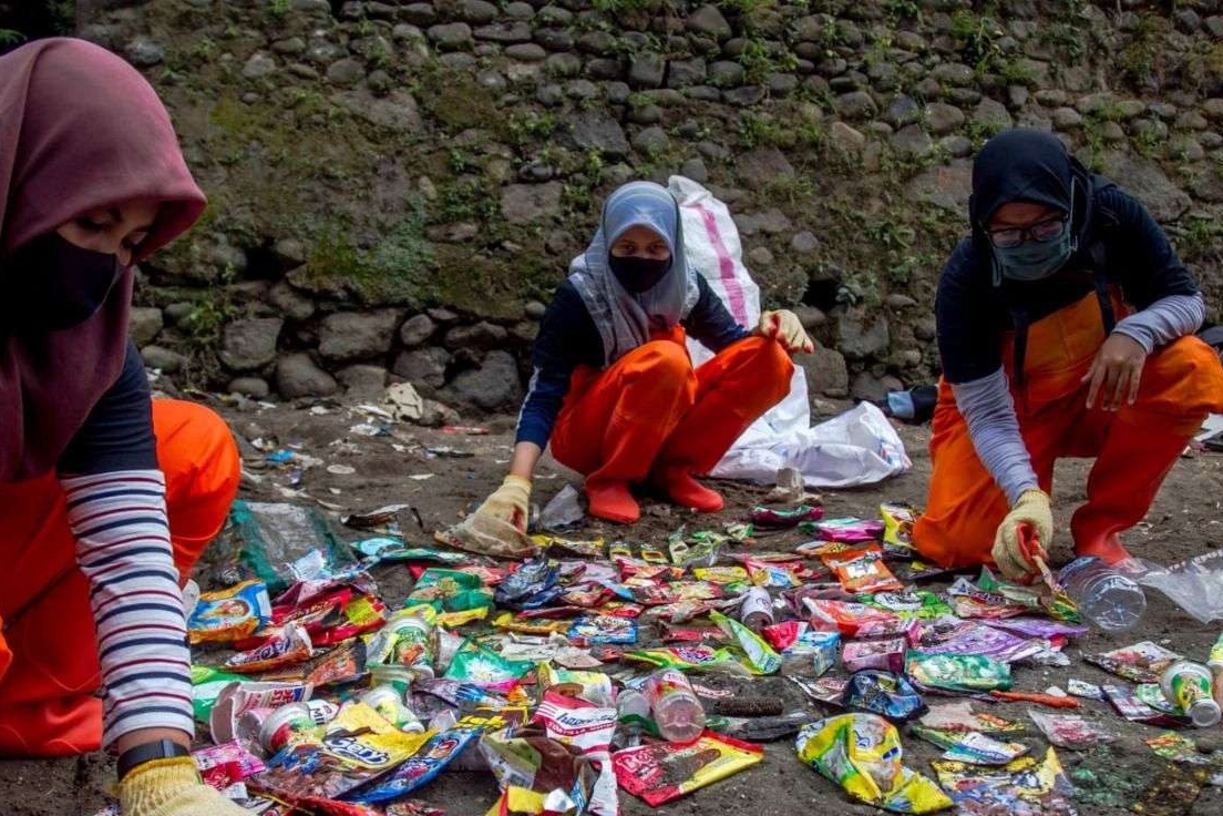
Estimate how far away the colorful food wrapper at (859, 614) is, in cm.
248.6
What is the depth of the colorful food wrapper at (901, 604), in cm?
261.7
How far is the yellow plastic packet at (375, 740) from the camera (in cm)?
182.0
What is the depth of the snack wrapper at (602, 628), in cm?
244.5
